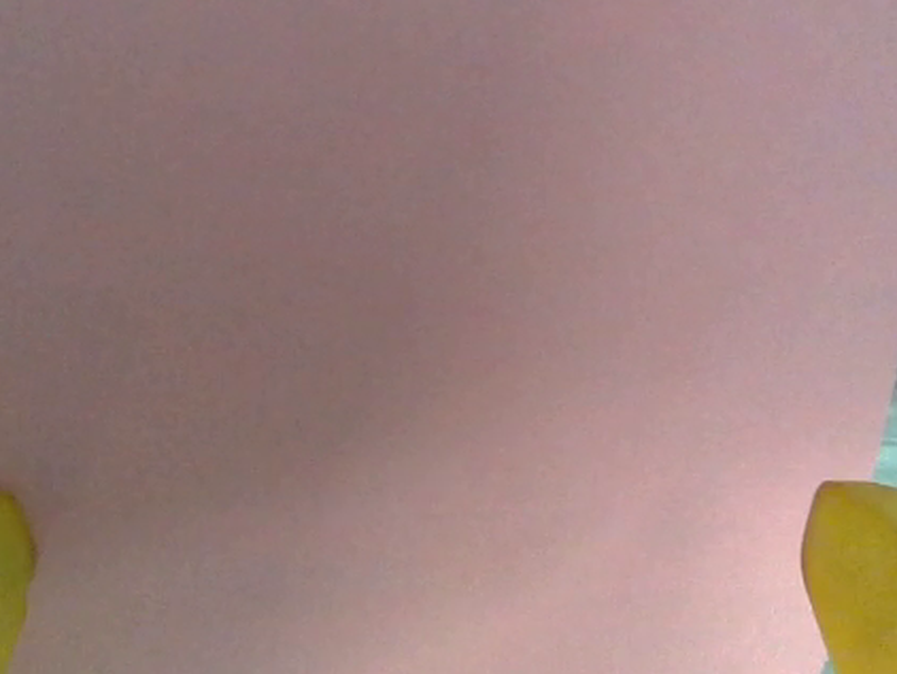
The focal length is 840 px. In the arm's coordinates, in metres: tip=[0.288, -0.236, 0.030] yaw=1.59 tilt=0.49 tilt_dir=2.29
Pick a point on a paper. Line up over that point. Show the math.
Paper: at (347, 154)
Going straight down, the gripper lands at: (362, 476)
Error right in the picture ≈ -0.001 m
Error up in the picture ≈ 0.041 m
Picture right, in the arm's axes = (cos(yaw), sin(yaw)) = (cos(1.59), sin(1.59)) = (-0.019, 1.000)
Picture up, in the arm's axes = (-sin(yaw), cos(yaw)) = (-1.000, -0.019)
Move = error right × picture right + error up × picture up = -0.001 × (-0.019, 1.000) + 0.041 × (-1.000, -0.019) = (-0.041, -0.002) m
Target = tip + move = (0.288, -0.236) + (-0.041, -0.002) = (0.247, -0.238) m
Distance to move = √((-0.041)² + (-0.002)²) = 0.041 m
Lined up before the move (within 0.02 m)? 0.041 ≥ 0.02, so no
